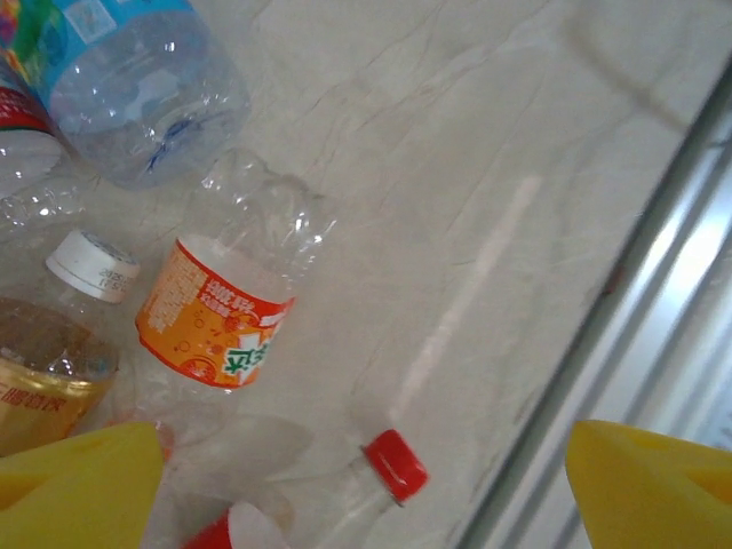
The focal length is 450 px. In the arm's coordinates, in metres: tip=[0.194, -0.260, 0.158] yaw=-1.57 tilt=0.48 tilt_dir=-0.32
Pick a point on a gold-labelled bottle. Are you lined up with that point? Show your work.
Gold-labelled bottle: at (60, 355)
Spot straight below the gripper: (316, 345)
Error right in the picture ≈ -0.101 m
Error up in the picture ≈ 0.006 m (measured in the arm's xy plane; from this camera angle, the point appears below the landing spot)
Picture right, in the arm's axes = (cos(yaw), sin(yaw)) = (cos(-1.57), sin(-1.57)) = (0.001, -1.000)
Picture up, in the arm's axes = (-sin(yaw), cos(yaw)) = (1.000, 0.001)
Move = error right × picture right + error up × picture up = -0.101 × (0.001, -1.000) + 0.006 × (1.000, 0.001) = (0.006, 0.101) m
Target = tip + move = (0.194, -0.260) + (0.006, 0.101) = (0.200, -0.159) m
Distance to move = √(0.006² + 0.101²) = 0.101 m
Lined up (within 0.02 m)? 0.101 ≥ 0.02, so no
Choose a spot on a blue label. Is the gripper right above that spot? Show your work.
Blue label: at (44, 33)
Spot straight below the gripper: (316, 345)
Error right in the picture ≈ -0.094 m
Error up in the picture ≈ 0.115 m
Picture right, in the arm's axes = (cos(yaw), sin(yaw)) = (cos(-1.57), sin(-1.57)) = (0.001, -1.000)
Picture up, in the arm's axes = (-sin(yaw), cos(yaw)) = (1.000, 0.001)
Move = error right × picture right + error up × picture up = -0.094 × (0.001, -1.000) + 0.115 × (1.000, 0.001) = (0.115, 0.094) m
Target = tip + move = (0.194, -0.260) + (0.115, 0.094) = (0.309, -0.166) m
Distance to move = √(0.115² + 0.094²) = 0.149 m
Lined up (within 0.02 m)? 0.149 ≥ 0.02, so no
